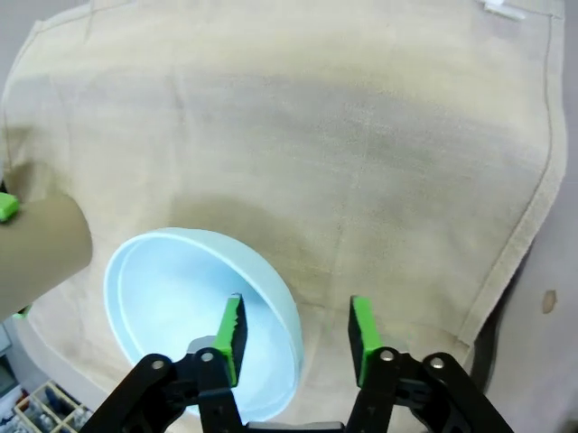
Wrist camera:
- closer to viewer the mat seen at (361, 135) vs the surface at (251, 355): The mat seen at (361, 135)
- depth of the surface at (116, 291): 16.1 centimeters
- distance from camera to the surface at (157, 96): 16.7 centimeters
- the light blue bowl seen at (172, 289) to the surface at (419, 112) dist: 15.2 centimeters
